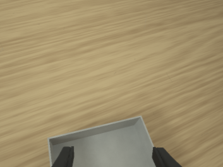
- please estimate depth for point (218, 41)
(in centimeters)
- 46.0 cm
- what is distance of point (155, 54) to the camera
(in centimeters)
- 40.6 cm
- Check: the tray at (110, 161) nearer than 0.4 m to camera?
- Yes
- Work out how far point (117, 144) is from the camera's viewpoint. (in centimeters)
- 28.5 cm
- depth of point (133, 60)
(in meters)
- 0.387 m
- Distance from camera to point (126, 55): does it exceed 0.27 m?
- Yes
